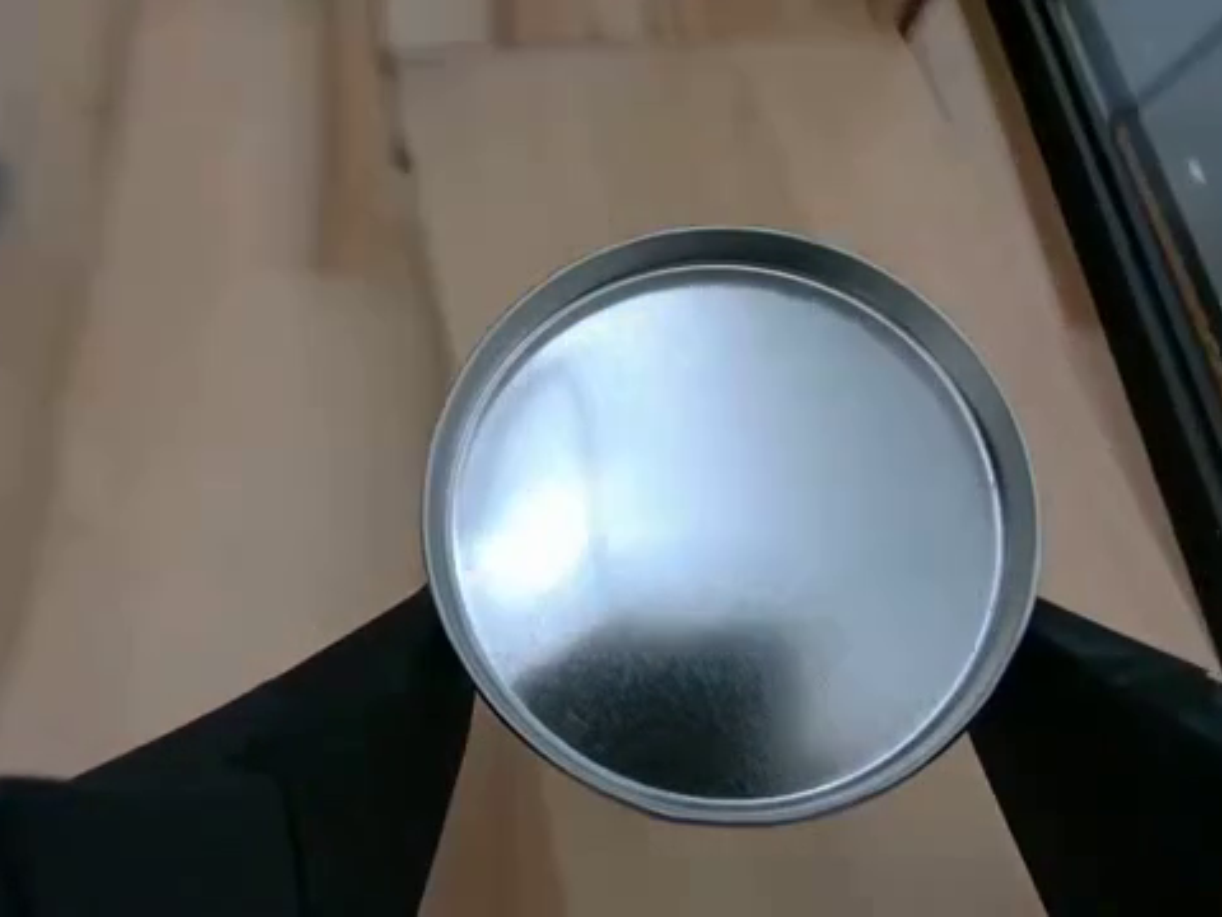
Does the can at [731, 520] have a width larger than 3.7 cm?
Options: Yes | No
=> Yes
